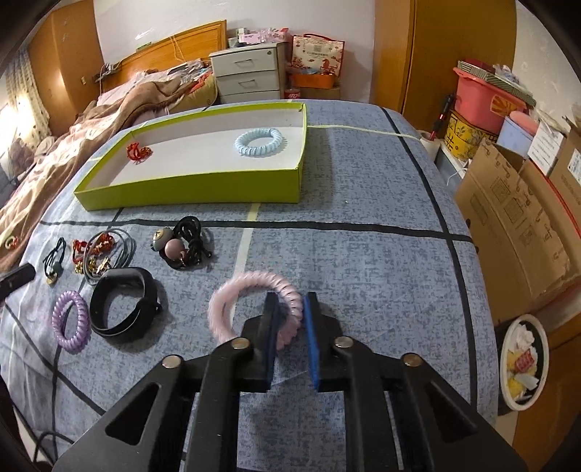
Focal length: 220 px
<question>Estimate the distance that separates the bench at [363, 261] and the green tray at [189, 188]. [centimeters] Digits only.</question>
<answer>14.4</answer>
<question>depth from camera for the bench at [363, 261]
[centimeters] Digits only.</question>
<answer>13.9</answer>
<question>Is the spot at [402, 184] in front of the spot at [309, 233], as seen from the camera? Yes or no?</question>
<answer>no</answer>
